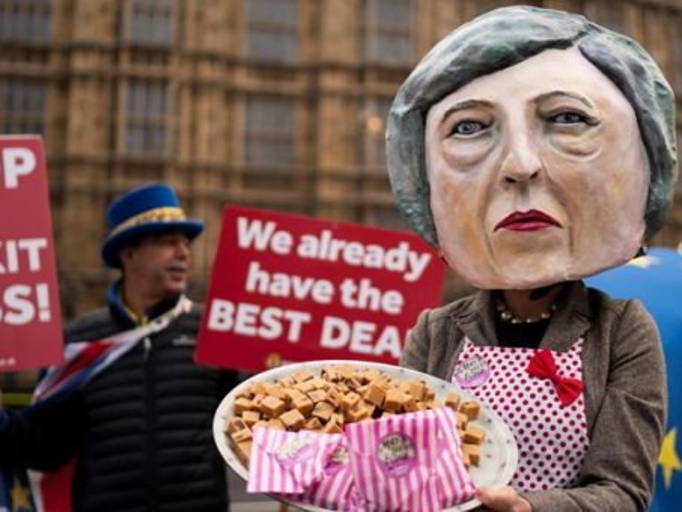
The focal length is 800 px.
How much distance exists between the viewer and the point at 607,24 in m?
19.4

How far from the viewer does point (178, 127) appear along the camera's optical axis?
1708 centimetres

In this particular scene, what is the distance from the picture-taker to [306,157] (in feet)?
58.8

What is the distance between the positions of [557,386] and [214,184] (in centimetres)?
1635

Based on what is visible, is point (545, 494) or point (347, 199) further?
point (347, 199)

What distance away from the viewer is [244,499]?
25.6ft

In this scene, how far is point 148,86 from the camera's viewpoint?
56.1ft

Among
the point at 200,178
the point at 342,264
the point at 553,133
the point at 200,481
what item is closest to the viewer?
the point at 553,133

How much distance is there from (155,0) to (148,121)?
9.13 ft

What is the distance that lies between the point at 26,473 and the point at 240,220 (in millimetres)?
1567

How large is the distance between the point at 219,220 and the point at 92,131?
3242 millimetres

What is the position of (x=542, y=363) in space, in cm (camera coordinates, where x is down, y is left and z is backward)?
(18, -34, -133)

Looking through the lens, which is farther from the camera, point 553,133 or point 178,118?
point 178,118

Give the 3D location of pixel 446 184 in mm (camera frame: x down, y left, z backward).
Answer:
(-133, -196, -1479)

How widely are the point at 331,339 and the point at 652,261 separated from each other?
1769 millimetres

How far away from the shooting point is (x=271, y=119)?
709 inches

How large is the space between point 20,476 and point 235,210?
157 cm

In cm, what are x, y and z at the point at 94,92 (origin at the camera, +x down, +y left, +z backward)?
(-348, 526, -1703)

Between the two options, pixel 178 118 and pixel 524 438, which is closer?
pixel 524 438

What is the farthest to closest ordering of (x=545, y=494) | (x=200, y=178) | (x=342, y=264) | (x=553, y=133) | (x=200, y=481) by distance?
(x=200, y=178) → (x=342, y=264) → (x=200, y=481) → (x=553, y=133) → (x=545, y=494)

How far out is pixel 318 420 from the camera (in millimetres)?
1265

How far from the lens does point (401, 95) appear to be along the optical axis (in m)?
1.55

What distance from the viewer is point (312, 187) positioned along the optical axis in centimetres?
1760
